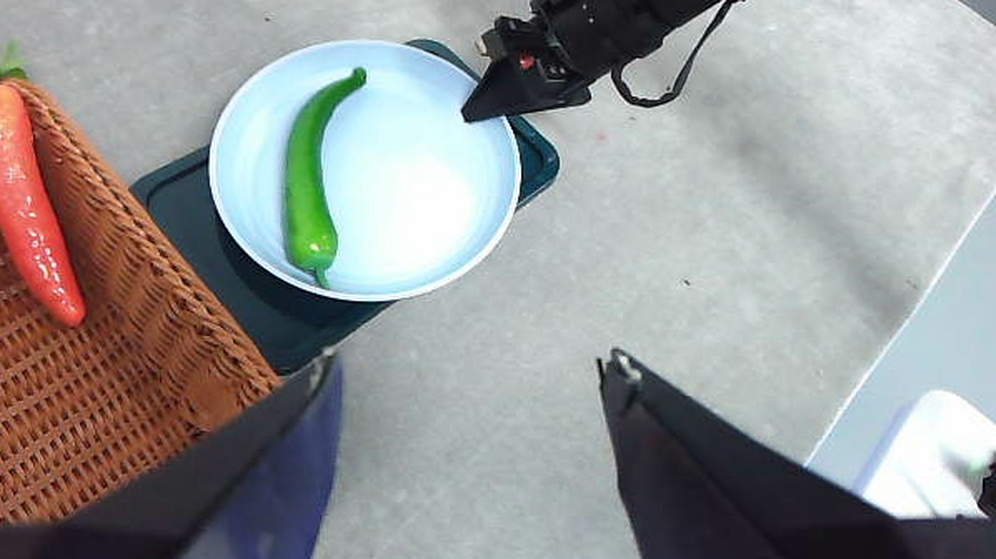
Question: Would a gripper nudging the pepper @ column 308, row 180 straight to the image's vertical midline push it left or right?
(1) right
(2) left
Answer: (1) right

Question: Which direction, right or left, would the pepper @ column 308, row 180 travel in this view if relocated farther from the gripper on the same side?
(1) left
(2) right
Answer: (1) left

